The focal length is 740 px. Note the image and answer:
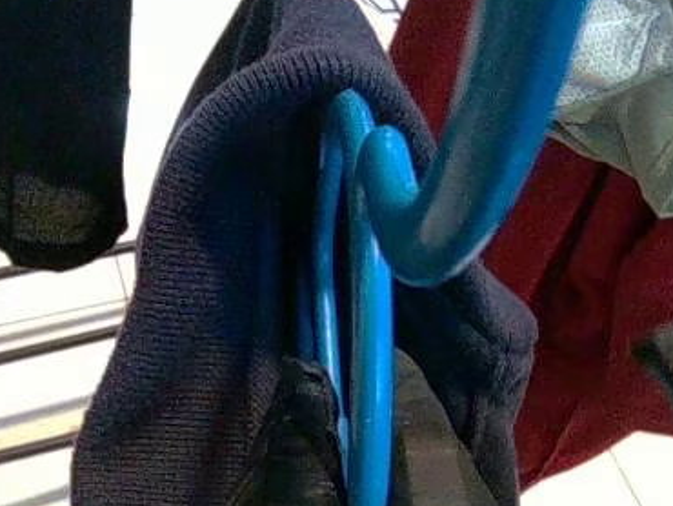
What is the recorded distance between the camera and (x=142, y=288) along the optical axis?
0.332ft

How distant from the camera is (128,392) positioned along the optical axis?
100mm

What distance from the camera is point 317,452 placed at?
71mm

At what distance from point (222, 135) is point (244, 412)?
39mm

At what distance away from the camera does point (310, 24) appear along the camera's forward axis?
113mm

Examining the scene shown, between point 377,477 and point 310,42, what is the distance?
0.201ft

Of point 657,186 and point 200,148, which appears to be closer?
point 200,148

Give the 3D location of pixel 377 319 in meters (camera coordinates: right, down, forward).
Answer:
(0.004, 0.006, 0.071)

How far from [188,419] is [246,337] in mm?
14

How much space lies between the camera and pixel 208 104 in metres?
0.095

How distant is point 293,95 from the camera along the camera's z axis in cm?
9.5

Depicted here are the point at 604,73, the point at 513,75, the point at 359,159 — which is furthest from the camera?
the point at 604,73

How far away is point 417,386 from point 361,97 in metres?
0.037

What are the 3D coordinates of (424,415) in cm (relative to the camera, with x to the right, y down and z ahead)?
(0.9, 1.7, 7.7)

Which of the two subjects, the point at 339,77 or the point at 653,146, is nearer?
the point at 339,77

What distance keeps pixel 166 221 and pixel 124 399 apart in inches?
1.01

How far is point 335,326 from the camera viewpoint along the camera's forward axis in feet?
0.327

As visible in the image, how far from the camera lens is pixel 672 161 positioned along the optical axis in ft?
1.224

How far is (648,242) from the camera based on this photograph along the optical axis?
416 millimetres

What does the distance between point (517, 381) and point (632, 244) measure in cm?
34.6

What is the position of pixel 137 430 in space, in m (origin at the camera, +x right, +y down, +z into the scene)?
(-0.028, 0.025, 0.100)

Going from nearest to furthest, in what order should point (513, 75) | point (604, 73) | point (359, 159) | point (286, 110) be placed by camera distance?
point (513, 75), point (359, 159), point (286, 110), point (604, 73)
